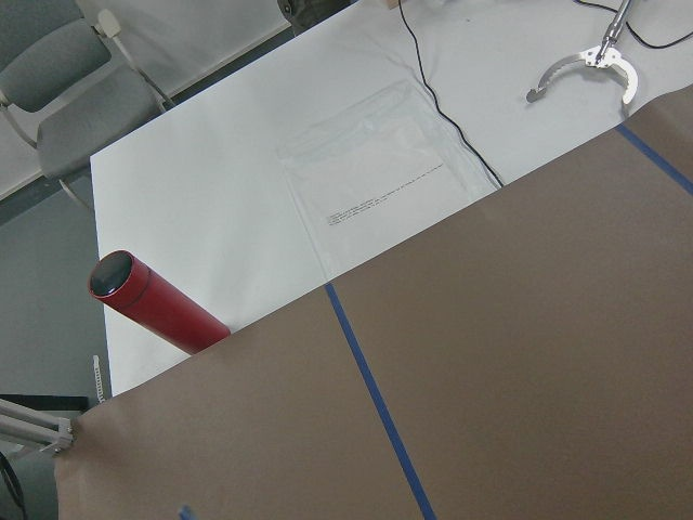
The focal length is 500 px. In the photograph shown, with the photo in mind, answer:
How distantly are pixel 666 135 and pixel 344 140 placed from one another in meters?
0.496

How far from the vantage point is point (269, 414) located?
0.570m

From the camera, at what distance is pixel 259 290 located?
2.597ft

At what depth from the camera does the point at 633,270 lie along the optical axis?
51.6 cm

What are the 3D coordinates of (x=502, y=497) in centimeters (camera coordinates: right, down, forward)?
(14.0, 21.2, 45.3)

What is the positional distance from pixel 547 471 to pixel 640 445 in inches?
3.25

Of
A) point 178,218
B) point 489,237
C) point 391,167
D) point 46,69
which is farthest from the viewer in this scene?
point 46,69

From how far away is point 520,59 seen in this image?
0.864m

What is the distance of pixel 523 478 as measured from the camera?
0.456m

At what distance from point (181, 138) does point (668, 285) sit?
92.0 centimetres

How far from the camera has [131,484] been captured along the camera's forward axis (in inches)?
22.89

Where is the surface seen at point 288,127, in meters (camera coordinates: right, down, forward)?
(-0.112, -0.260, 0.967)

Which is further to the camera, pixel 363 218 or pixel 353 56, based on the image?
pixel 353 56

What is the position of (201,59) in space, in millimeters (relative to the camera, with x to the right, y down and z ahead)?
(-675, -950, 2344)

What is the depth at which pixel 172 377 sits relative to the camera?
2.092 ft

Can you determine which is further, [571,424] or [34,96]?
[34,96]

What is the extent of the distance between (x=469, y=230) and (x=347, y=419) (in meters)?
0.261

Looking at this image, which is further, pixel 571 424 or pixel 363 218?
pixel 363 218

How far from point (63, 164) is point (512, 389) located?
1.798m

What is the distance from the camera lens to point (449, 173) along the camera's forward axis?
787 millimetres

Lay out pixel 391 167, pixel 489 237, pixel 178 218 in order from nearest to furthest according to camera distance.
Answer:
pixel 489 237
pixel 391 167
pixel 178 218

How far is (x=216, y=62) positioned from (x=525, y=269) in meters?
2.213

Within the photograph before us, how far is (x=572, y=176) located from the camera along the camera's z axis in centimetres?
59.4
